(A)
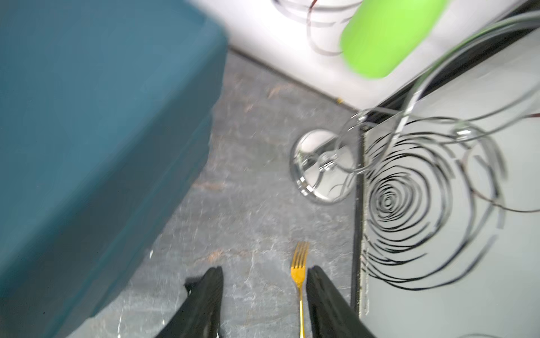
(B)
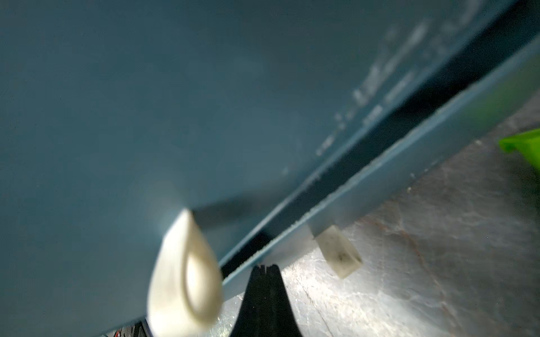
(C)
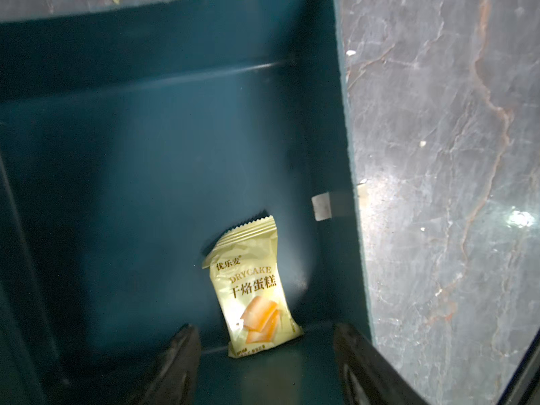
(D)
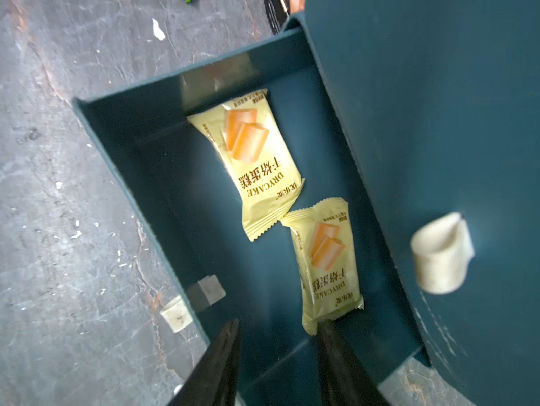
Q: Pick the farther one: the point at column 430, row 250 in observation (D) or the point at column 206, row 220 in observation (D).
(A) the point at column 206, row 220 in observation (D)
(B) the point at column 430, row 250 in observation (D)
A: A
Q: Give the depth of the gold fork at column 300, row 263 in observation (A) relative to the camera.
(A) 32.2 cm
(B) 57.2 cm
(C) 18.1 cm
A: A
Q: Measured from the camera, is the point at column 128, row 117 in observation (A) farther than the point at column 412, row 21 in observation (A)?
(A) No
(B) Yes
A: A
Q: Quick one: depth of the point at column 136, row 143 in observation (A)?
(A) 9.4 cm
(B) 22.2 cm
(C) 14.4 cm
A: A
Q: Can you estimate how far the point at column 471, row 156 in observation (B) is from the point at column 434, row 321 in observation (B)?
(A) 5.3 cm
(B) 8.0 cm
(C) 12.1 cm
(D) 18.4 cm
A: B
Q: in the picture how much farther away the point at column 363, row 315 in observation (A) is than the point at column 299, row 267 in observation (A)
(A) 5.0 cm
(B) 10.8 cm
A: A
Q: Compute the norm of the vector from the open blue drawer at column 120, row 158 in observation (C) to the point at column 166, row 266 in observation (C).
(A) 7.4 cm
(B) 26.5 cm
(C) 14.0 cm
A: A
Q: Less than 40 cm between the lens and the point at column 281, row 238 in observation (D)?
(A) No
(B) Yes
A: B
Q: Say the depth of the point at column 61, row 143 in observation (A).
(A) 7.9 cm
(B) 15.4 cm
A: A
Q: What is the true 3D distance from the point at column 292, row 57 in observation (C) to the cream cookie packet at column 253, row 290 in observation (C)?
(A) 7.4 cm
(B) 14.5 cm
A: B
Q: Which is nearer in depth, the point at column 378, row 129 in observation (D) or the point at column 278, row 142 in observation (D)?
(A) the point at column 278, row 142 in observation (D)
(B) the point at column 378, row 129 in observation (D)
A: B
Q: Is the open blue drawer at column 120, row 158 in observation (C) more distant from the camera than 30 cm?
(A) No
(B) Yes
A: A
